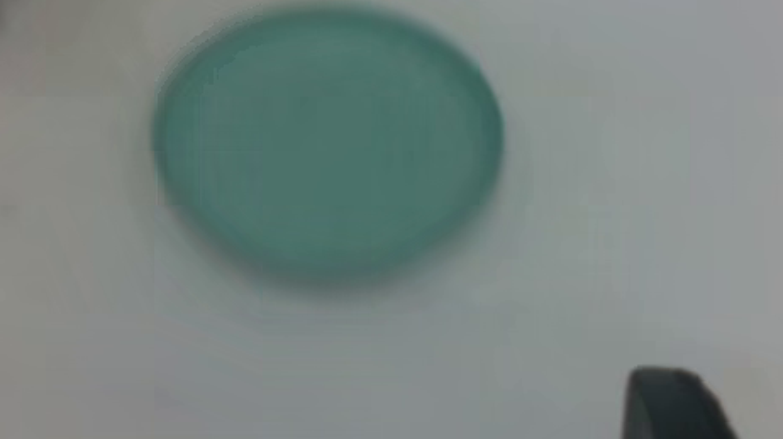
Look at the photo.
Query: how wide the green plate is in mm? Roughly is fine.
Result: 203
